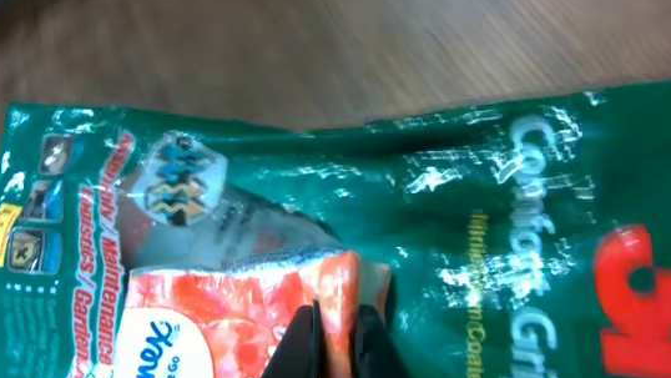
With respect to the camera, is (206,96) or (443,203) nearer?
(443,203)

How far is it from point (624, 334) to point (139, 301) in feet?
0.418

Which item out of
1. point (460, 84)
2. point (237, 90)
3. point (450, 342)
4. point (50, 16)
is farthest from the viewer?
point (50, 16)

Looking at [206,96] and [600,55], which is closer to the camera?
[600,55]

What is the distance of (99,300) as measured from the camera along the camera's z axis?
128 millimetres

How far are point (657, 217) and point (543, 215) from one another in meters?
0.026

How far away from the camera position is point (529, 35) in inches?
5.07

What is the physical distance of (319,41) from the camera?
15.2 centimetres

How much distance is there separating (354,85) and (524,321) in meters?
0.091

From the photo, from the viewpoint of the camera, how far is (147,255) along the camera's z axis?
0.126 m

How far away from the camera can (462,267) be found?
0.352 ft

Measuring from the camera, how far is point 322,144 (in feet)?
0.382

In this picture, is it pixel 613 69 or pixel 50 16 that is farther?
pixel 50 16

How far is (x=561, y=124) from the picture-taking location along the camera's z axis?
0.104 meters

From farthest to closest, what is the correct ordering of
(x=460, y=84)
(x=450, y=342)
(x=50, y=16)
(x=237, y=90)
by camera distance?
(x=50, y=16) → (x=237, y=90) → (x=460, y=84) → (x=450, y=342)

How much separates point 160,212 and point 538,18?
0.136 m

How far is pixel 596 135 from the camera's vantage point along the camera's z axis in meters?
0.102

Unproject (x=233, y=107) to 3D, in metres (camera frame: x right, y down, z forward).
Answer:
(-0.039, -0.032, 0.157)

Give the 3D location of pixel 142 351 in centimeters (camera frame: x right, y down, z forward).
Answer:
(-5.5, 4.6, 11.6)

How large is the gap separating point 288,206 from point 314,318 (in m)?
0.040

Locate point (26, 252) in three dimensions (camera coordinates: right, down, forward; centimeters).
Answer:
(-10.5, 2.2, 13.8)

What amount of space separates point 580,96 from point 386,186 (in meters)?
0.056

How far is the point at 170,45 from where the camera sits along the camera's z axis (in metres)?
0.176
